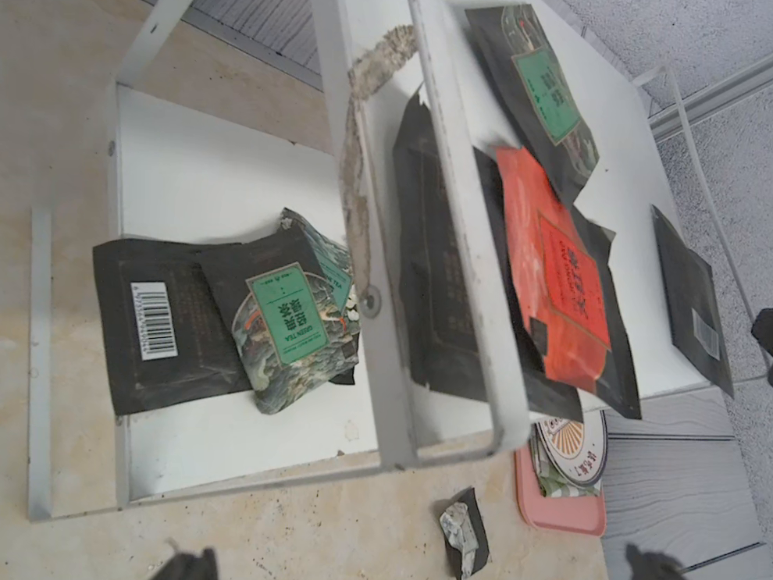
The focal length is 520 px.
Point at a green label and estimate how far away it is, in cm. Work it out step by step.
Pixel: (282, 290)
Opposite edges: (273, 270), (307, 355)
Span in pixels = sqrt((307 - 273)**2 + (355 - 270)**2) = 92 px
Actual span ~ 4.9 cm
Depth = focal length * actual span / span in pixels = 520 * 4.9 / 92 = 27.7 cm
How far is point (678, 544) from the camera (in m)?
0.77
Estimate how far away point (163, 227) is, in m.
0.27
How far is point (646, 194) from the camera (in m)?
0.31
